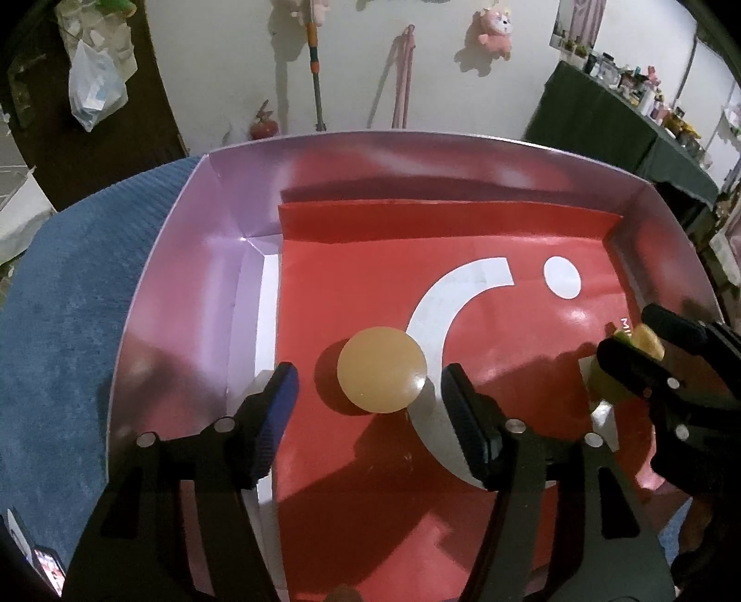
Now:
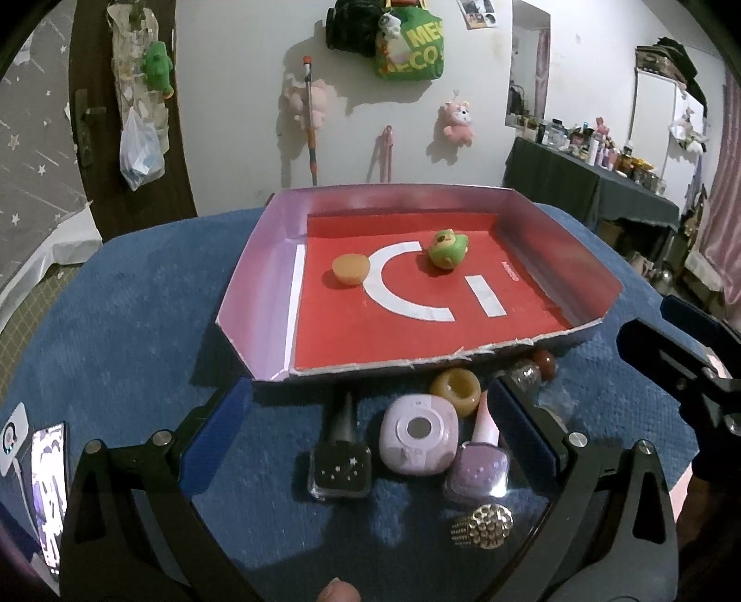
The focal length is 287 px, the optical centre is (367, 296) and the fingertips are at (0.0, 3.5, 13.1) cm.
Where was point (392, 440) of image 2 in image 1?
out of view
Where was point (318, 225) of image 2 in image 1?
[304, 217]
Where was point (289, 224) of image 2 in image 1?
[243, 209]
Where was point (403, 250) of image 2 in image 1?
[481, 284]
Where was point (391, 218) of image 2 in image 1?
[451, 208]
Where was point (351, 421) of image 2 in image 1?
out of view
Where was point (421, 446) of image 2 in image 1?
out of view
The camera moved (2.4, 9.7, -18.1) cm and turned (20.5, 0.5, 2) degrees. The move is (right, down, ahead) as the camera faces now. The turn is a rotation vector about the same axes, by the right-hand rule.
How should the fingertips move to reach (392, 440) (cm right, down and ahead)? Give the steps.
Match in image 1: out of view, so can't triangulate
Depth: about 14.6 cm
Right of the camera: about 1.4 cm
Down from the camera: about 8.1 cm
Offset = (right, down, depth) - fingertips = (1.4, 8.1, 14.6) - (0.0, 3.5, 13.1) = (1.4, 4.6, 1.5) cm
Between the fingers? no
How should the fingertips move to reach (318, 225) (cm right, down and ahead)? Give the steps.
Match in image 1: (304, 217)
Lens distortion: small
Corrected for the turn = (304, 217) rotated by (-20.5, -0.5, -2) degrees = (302, 324)
Shift in y = 324 - 225 = 99 px
Pixels from centre = 324 - 296 = 28 px
Depth = (focal length * move down - pixels from centre * move ahead) / shift = (287 * 9.7 - 28 * (-18.1)) / 99 = (2783.9 - (-506.8)) / 99 = 3290.7 / 99 = 33.2 cm
Right of the camera: about -5.8 cm
Down from the camera: about -8.4 cm
Offset = (right, down, depth) - fingertips = (-5.8, -8.4, 33.2) - (0.0, 3.5, 13.1) = (-5.8, -11.9, 20.1) cm
Between the fingers? no
